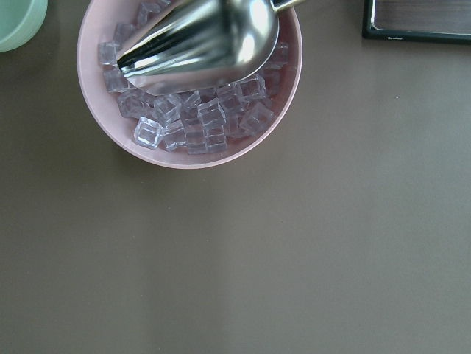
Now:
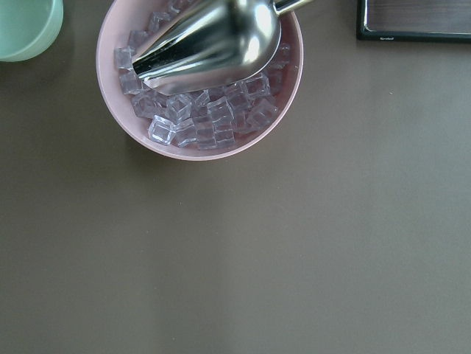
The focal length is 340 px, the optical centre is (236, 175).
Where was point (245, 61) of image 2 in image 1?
[239, 61]
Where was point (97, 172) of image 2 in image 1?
[82, 173]
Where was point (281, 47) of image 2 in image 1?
[279, 46]
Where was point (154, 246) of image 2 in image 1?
[141, 253]
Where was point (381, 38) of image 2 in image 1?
[389, 38]
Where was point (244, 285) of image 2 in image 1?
[234, 297]
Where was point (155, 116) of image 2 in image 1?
[142, 118]
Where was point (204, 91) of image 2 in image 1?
[195, 92]
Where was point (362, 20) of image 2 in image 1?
[369, 17]
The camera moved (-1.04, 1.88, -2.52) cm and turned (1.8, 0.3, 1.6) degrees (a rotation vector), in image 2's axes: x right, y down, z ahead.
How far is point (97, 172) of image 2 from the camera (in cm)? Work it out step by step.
In image 1: (82, 173)
Lens distortion: small
Corrected for the turn = (82, 173) rotated by (-1.8, -0.3, -1.6) degrees = (80, 188)
Disparity in x = 80 − 97 = -17 px
Pixels from centre = 80 − 236 = -156 px
Depth = (focal length × move right − pixels from centre × move ahead) ÷ disparity = (340 × (-1.04) − (-156) × (-2.52)) ÷ (-17) = (-353.6 − 393.12) ÷ (-17) = -746.72 ÷ (-17) = 43.9 cm
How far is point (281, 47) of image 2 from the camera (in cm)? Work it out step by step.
In image 1: (279, 46)
Lens distortion: small
Corrected for the turn = (279, 46) rotated by (-1.8, -0.3, -1.6) degrees = (273, 57)
Disparity in y = 57 − 47 = 10 px
Pixels from centre = 57 − 175 = -118 px
Depth = (focal length × move down − pixels from centre × move ahead) ÷ disparity = (340 × 1.88 − (-118) × (-2.52)) ÷ 10 = (639.2 − 297.36) ÷ 10 = 341.84 ÷ 10 = 34.2 cm
